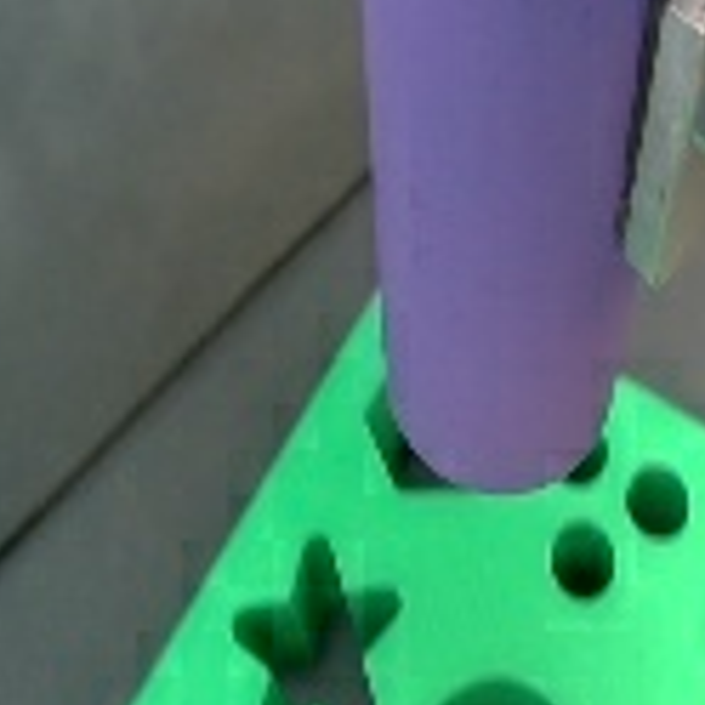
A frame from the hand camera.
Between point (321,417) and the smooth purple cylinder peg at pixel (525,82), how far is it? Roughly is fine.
I get 9 inches.

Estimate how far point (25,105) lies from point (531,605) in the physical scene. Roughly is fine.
Looks like 10 inches.

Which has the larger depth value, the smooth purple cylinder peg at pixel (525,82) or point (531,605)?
Point (531,605) sits farther back.

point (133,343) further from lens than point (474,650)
yes

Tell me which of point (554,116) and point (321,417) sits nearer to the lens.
Closer: point (554,116)

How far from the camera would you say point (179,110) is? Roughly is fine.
Estimated at 16 inches.

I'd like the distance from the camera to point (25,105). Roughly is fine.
Maybe 15 inches.

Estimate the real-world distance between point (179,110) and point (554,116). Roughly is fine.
Around 12 inches.

